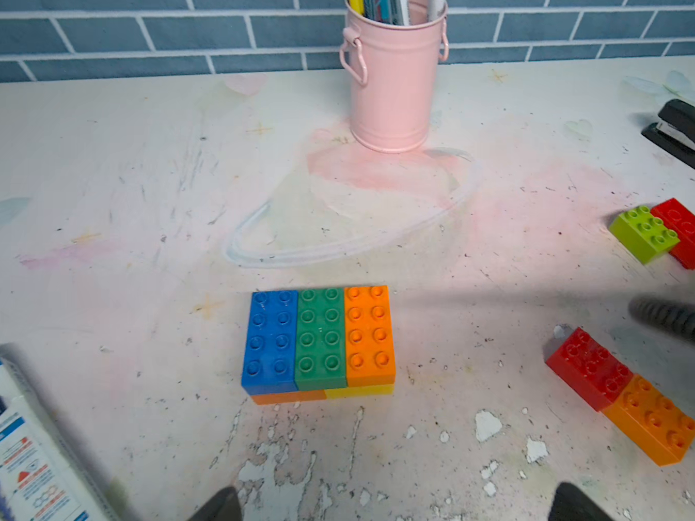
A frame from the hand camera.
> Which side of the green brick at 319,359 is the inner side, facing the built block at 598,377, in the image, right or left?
right
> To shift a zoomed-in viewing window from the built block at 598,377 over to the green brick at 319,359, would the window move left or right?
left
